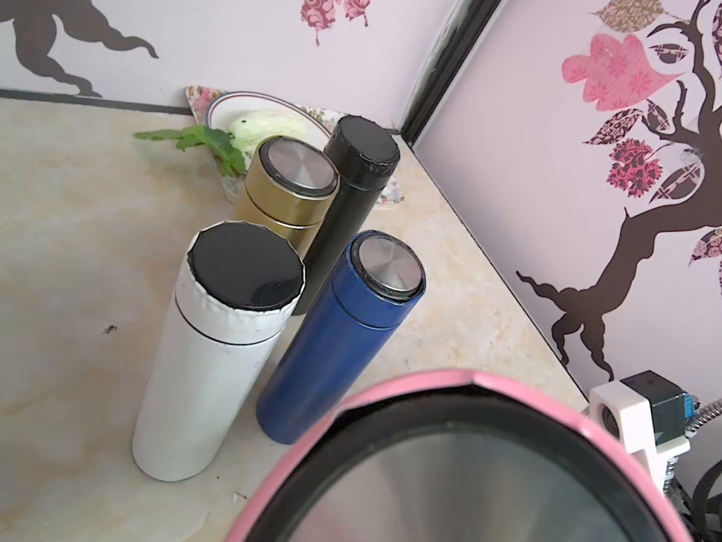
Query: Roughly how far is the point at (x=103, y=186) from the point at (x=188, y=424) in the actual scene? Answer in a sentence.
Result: The estimated distance from the point at (x=188, y=424) to the point at (x=103, y=186) is 12.3 in.
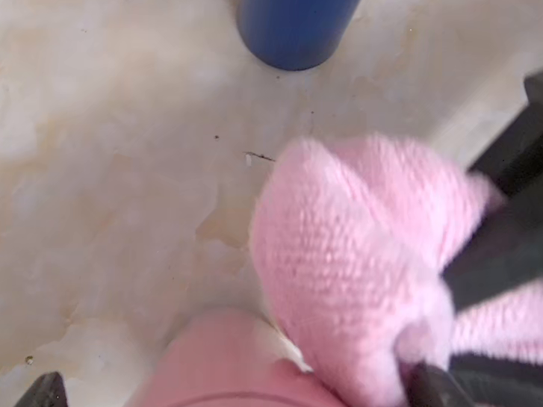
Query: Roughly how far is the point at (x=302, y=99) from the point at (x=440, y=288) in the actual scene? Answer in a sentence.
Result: The estimated distance from the point at (x=440, y=288) to the point at (x=302, y=99) is 8.0 in.
